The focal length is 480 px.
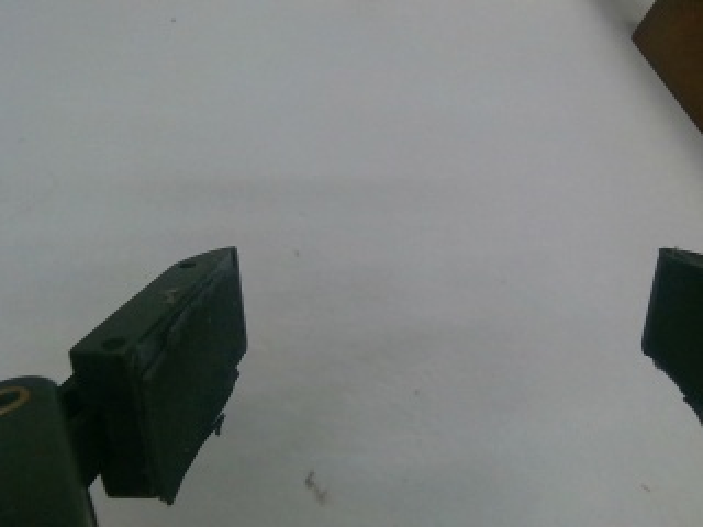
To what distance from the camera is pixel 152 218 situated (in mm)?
157

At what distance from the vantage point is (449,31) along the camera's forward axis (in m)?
0.24

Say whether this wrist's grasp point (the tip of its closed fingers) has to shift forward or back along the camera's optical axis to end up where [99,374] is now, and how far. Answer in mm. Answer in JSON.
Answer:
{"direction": "back", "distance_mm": 46}

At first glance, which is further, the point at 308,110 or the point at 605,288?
the point at 308,110

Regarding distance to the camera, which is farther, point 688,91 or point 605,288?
point 688,91

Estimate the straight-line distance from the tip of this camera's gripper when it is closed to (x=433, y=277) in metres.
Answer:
0.05

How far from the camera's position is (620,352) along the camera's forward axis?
15.5cm

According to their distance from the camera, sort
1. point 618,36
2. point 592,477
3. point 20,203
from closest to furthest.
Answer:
point 592,477, point 20,203, point 618,36

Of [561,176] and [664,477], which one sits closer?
[664,477]

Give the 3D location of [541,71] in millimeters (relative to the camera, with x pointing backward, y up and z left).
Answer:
(-237, 99, -98)

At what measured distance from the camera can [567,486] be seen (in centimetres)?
12.9

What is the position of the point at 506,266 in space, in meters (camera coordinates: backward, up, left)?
(-0.167, -0.001, -0.056)

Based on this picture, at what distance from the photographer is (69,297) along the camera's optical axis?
0.14 m

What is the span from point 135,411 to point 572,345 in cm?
13.5

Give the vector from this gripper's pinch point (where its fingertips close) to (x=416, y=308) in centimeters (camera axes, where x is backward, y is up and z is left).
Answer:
(-4.2, -1.2, -0.1)

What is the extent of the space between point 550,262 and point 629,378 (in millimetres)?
48

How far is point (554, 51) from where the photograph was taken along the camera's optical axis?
0.818ft

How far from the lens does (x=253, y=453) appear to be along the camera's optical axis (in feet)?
0.41

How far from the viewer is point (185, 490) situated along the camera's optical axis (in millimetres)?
119

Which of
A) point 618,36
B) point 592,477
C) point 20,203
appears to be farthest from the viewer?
point 618,36

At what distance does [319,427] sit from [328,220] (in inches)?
2.71

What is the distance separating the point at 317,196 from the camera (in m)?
0.17

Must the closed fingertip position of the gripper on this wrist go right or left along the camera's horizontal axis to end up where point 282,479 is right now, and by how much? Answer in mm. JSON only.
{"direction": "left", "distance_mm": 38}

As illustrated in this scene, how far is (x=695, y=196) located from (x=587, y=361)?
11.5 centimetres

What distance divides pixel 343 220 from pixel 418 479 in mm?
86

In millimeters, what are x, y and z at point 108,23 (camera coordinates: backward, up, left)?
(-205, 99, 99)

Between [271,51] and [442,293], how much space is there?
13.2 cm
